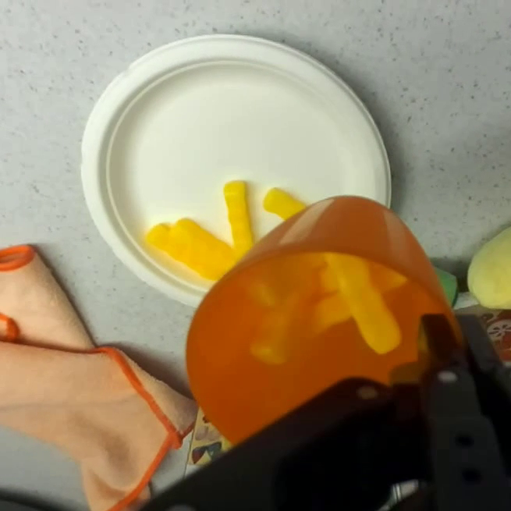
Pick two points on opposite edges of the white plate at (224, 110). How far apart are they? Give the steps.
True size ≈ 16.8 cm
Edge pixels: (93, 219), (348, 88)
Size in pixels = √((348 − 93)² + (219 − 88)²) = 287 px
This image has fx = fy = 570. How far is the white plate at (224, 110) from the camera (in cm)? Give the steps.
Depth = focal length × true size ÷ size in pixels = 570 × 16.8 ÷ 287 = 33.4 cm
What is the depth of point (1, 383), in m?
0.401
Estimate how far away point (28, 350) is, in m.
0.393
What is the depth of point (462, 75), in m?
0.316
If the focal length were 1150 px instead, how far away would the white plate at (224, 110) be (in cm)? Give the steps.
Depth = focal length × true size ÷ size in pixels = 1150 × 16.8 ÷ 287 = 67.3 cm
